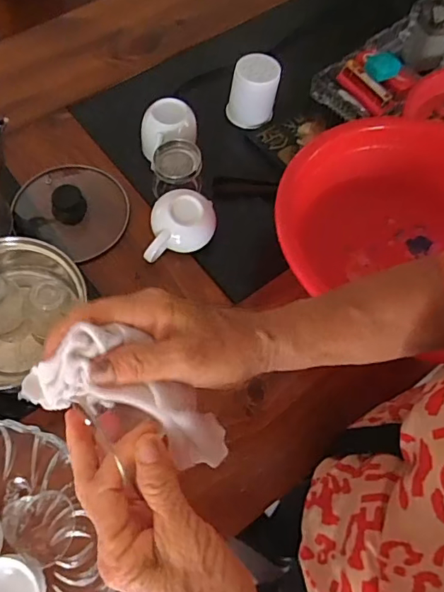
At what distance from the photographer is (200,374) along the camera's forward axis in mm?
291

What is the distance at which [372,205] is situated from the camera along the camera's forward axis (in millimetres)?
654

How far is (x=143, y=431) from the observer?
284 millimetres

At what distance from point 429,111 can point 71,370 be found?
27.11 inches

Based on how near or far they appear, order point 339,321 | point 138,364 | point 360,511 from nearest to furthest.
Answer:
point 138,364 < point 339,321 < point 360,511

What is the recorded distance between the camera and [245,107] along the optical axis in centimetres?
70.8

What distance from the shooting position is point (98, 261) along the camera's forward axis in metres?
0.601

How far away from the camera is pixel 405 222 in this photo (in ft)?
2.155

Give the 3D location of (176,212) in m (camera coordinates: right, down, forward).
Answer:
(-0.055, -0.098, 0.576)

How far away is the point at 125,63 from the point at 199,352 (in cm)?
65.0

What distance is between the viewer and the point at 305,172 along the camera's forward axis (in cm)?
60.8

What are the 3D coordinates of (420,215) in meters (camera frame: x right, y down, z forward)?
(0.241, -0.102, 0.654)

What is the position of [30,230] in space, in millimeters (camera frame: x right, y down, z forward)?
(-263, -90, 653)

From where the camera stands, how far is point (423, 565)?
0.317 metres

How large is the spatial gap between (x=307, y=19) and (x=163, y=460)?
2.683 feet

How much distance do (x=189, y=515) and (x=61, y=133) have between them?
0.575 meters

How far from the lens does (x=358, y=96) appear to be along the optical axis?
737mm

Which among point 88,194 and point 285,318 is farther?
point 88,194

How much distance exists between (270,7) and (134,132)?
35.0 cm

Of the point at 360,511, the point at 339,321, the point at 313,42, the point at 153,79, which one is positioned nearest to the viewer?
the point at 339,321

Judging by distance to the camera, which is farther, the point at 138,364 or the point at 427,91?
the point at 427,91

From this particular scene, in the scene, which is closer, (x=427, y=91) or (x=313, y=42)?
(x=427, y=91)
